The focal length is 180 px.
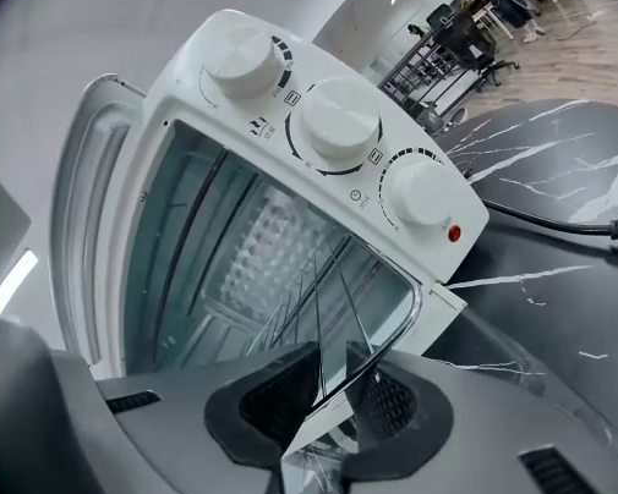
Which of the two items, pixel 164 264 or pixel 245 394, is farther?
pixel 164 264

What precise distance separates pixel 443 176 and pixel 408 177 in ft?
0.072

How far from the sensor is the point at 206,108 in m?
0.082

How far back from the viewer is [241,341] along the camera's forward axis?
1.149ft

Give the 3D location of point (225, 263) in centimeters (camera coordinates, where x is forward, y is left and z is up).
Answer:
(36.1, 16.8, -3.2)

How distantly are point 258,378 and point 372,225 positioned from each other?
0.096 m

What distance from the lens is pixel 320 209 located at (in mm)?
107

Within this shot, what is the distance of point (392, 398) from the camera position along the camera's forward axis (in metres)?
0.061

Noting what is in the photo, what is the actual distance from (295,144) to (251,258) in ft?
0.993

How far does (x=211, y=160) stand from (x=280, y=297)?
0.305 meters

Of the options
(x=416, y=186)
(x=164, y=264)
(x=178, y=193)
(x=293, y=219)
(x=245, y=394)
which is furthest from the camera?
(x=293, y=219)

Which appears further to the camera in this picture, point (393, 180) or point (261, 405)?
point (393, 180)

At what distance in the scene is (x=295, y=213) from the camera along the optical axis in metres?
0.343

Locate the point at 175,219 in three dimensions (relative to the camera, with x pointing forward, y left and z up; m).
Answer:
(0.153, 0.122, 0.026)

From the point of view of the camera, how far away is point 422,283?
0.403ft

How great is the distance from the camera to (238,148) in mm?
95

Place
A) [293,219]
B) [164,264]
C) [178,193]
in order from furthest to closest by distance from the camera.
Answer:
[293,219] → [164,264] → [178,193]

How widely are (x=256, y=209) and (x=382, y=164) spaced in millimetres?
280

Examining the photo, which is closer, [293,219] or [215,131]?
[215,131]

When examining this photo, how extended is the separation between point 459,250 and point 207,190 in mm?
218

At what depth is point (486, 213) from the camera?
10.4 cm

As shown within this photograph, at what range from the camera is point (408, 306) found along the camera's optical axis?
0.428 feet

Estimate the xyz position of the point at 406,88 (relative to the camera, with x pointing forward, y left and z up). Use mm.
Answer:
(2239, -1506, 2621)
